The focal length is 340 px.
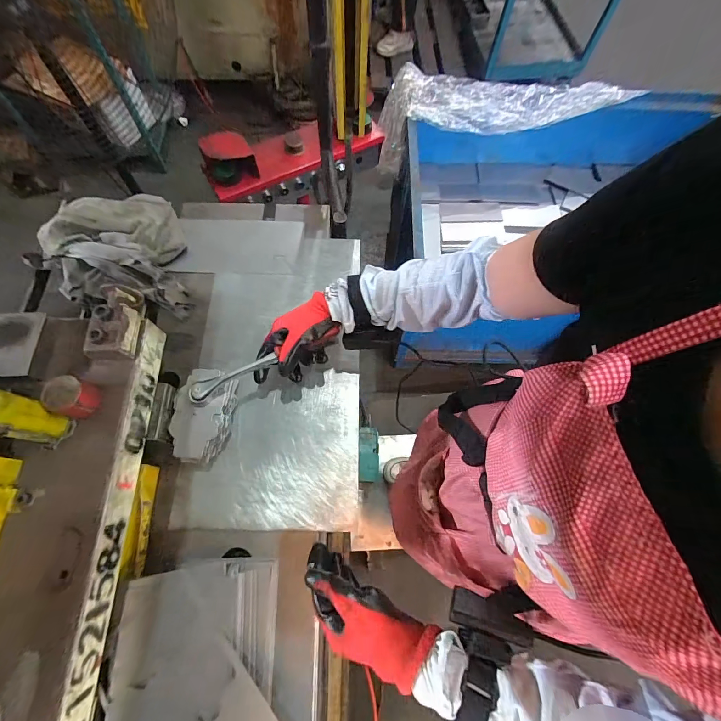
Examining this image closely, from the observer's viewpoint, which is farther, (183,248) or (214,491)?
(183,248)

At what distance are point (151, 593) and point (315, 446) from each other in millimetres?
251

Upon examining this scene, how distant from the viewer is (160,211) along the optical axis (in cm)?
63.2

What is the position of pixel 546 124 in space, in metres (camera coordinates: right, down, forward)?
(0.758, -0.963, 1.401)

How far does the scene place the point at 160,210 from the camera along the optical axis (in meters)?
0.63

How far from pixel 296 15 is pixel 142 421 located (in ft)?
8.61

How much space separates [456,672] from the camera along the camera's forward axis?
28.9cm

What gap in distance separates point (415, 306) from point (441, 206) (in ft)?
4.08

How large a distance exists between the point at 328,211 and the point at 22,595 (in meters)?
0.68

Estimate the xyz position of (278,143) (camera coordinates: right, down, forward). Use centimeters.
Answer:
(-25.1, -66.2, 104.9)

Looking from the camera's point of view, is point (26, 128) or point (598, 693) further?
point (26, 128)

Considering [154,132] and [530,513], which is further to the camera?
[154,132]

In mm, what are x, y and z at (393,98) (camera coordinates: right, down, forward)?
(129, -1016, 1333)

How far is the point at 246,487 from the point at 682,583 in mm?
466

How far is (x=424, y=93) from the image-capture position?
1318 mm

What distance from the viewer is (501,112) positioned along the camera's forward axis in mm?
1349

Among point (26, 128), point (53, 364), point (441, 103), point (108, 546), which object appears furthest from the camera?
point (26, 128)

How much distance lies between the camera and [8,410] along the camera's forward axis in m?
0.32

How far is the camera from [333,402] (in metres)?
0.54

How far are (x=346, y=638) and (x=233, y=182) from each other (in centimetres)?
113.0

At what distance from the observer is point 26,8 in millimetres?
778

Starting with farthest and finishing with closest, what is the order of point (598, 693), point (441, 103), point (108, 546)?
point (441, 103) > point (108, 546) > point (598, 693)

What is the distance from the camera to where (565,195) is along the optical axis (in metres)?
1.55
